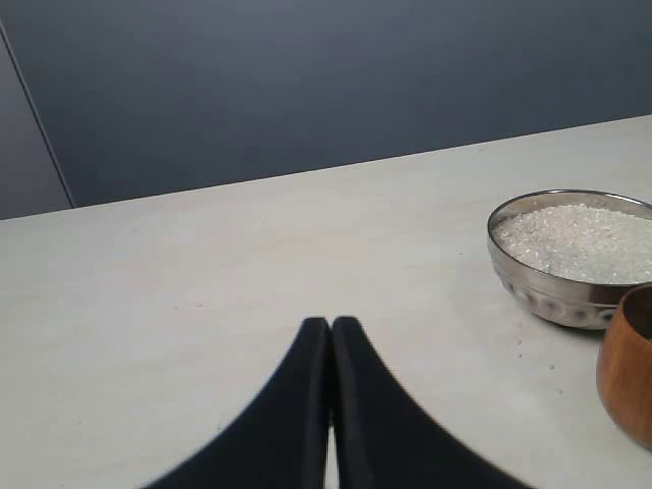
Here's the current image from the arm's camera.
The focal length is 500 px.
I'm trying to figure out if the surface at (375, 38) or the surface at (377, 399) is closer to the camera. Which?
=> The surface at (377, 399).
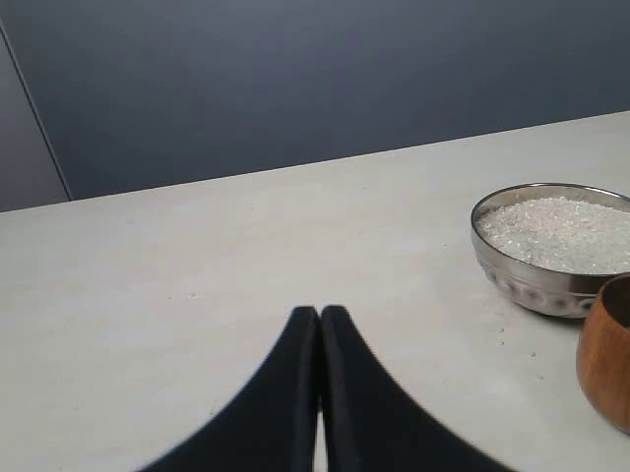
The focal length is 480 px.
I'm trying to figure out if the surface at (461, 78) or the surface at (18, 306) is closer to the camera. Which?
=> The surface at (18, 306).
